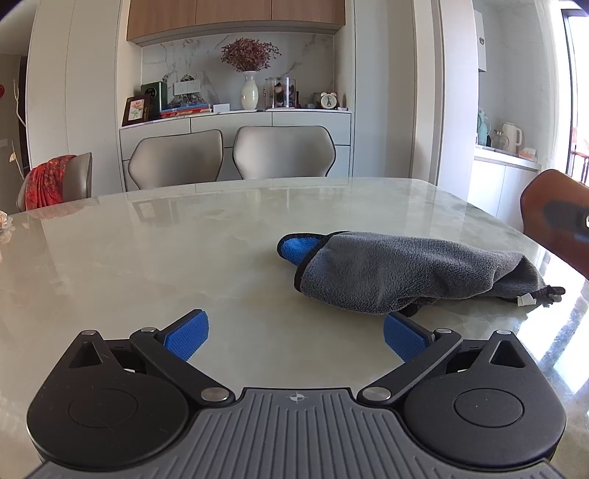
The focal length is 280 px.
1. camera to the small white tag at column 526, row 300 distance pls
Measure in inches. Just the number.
9
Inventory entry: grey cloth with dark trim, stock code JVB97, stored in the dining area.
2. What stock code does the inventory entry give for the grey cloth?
The stock code is JVB97.
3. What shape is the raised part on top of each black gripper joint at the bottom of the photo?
Each one is round, like a disc.
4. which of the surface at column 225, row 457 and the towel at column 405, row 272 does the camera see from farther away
towel at column 405, row 272
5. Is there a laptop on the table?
No, there is no laptop on the table.
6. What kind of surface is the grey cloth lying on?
It is lying on a shiny, light-coloured tabletop.
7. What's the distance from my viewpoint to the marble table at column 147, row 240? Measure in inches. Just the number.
14
